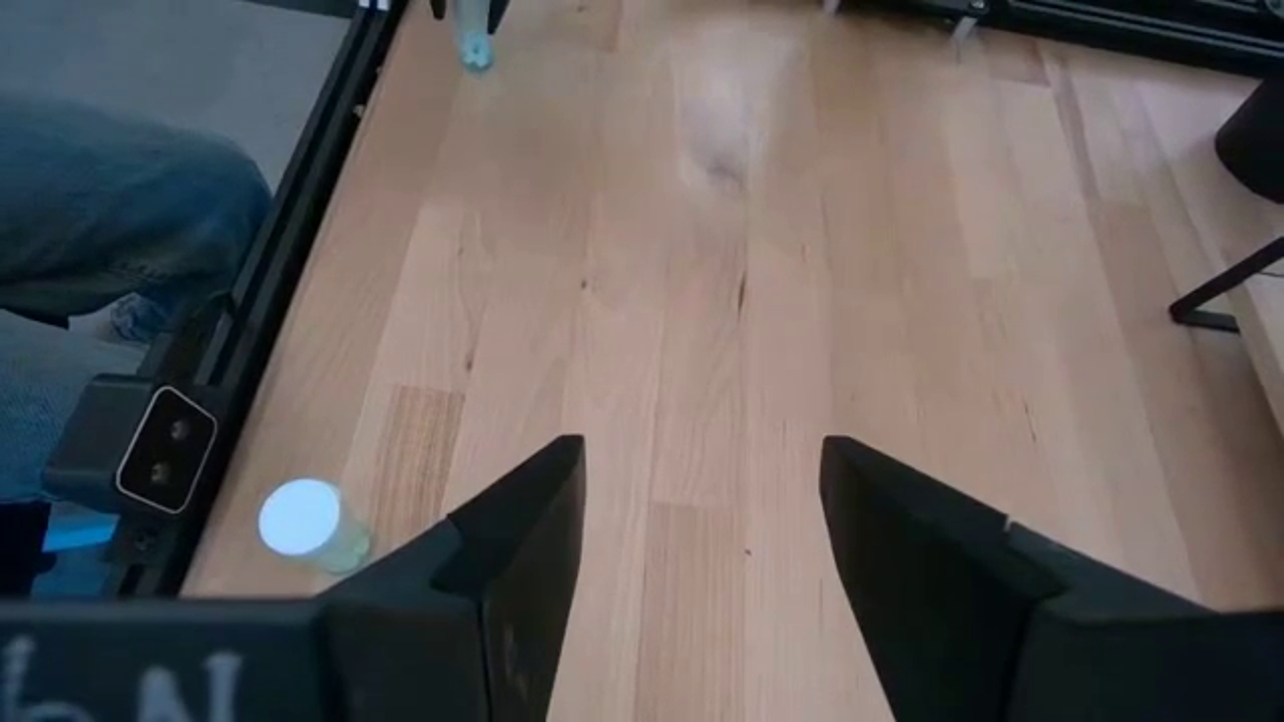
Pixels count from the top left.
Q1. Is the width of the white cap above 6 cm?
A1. no

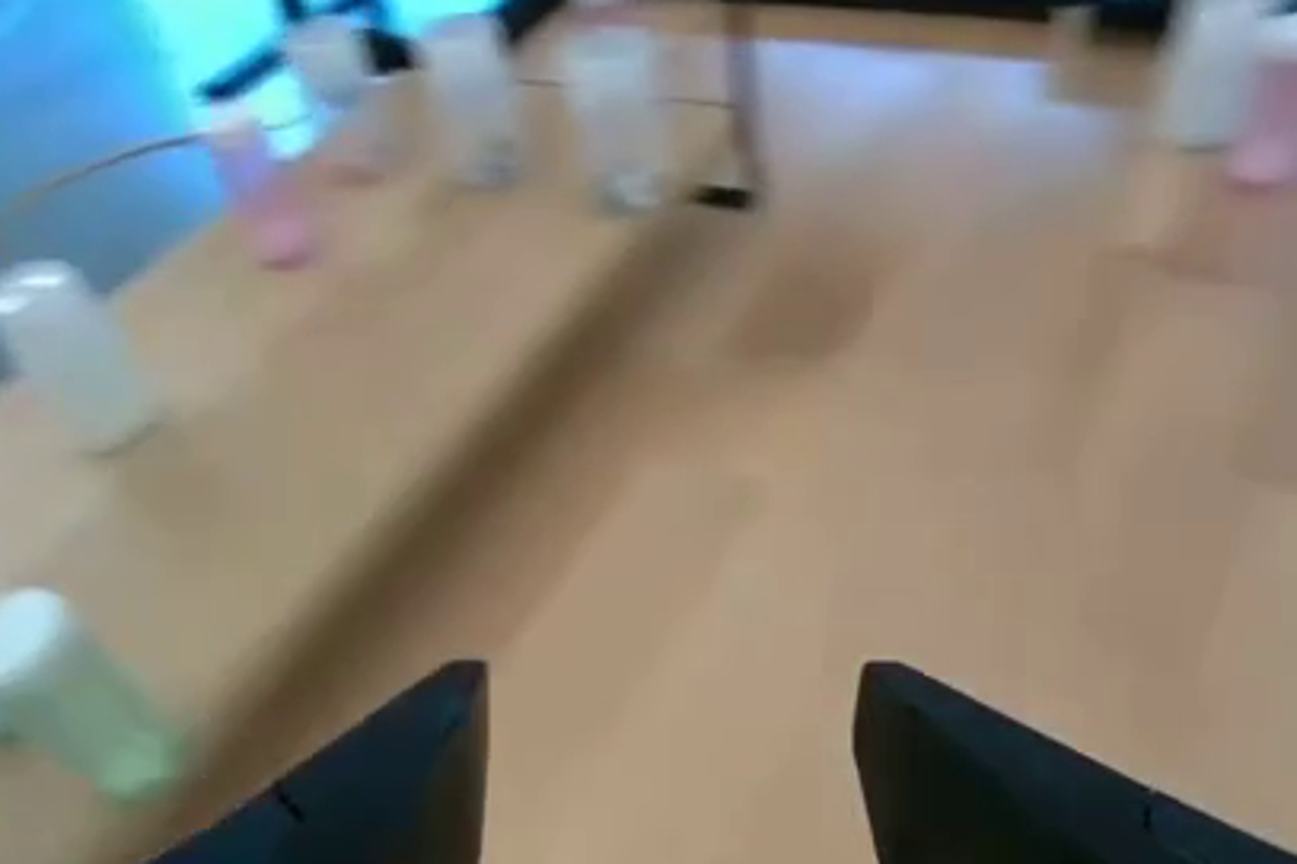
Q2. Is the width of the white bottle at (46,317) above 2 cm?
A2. yes

